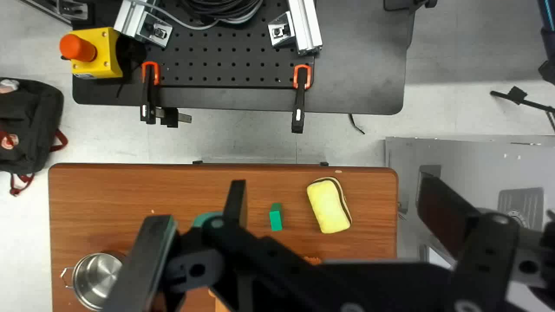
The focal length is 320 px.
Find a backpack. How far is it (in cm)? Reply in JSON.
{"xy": [31, 105], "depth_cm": 122.0}
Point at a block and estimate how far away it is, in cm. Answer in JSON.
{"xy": [276, 211], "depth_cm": 47.2}
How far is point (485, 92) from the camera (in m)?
1.176
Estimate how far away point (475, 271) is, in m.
0.085
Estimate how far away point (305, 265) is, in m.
0.087
